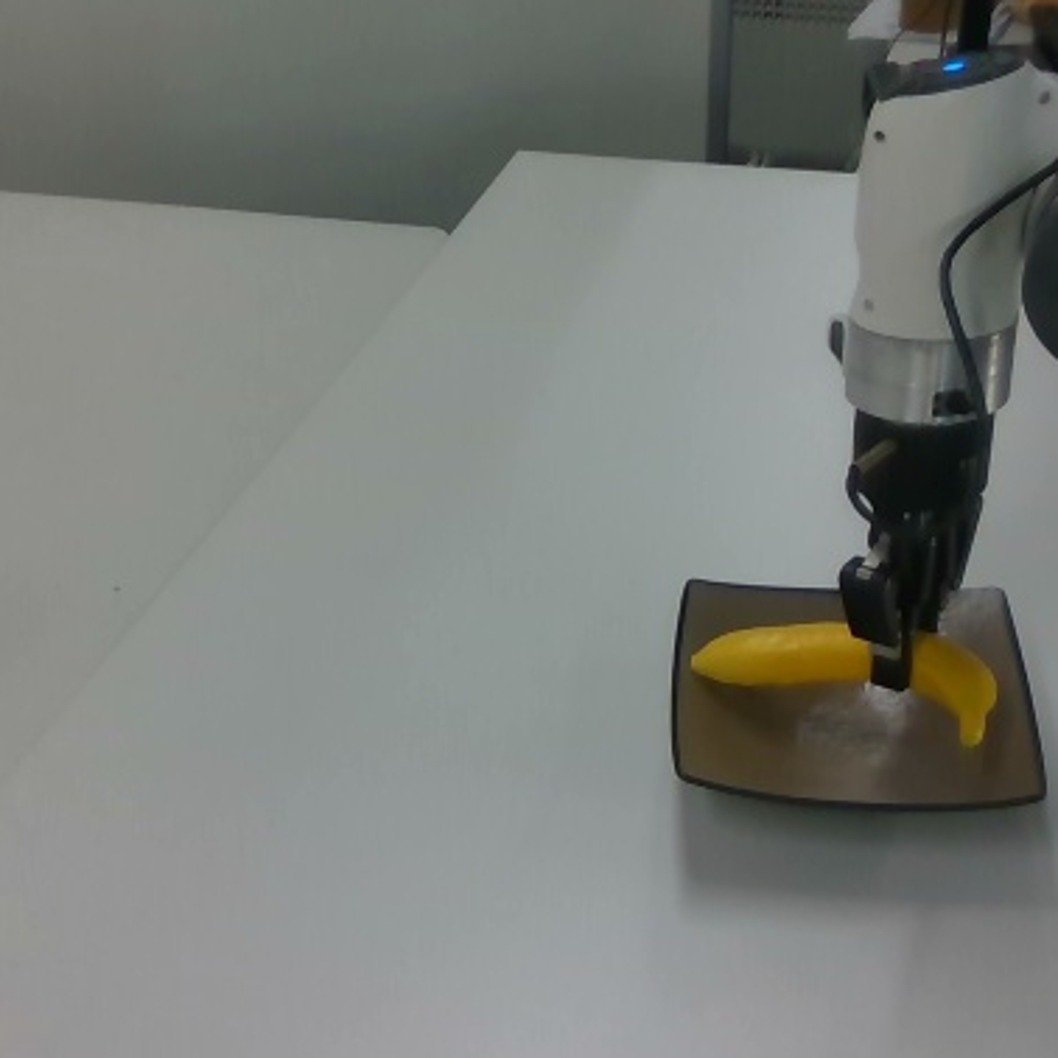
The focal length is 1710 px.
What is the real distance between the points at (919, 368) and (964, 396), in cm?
2.9
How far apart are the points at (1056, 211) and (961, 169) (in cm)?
6.1
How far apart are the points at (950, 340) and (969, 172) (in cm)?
8.8
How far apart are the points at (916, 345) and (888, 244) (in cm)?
5.5
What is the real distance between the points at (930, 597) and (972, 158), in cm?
28.4
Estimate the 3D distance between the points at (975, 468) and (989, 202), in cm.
15.4
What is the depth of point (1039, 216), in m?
0.83
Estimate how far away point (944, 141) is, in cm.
84.2
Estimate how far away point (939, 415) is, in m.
0.91
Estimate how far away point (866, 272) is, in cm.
90.6
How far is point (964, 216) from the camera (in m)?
0.86
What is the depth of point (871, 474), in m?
0.95
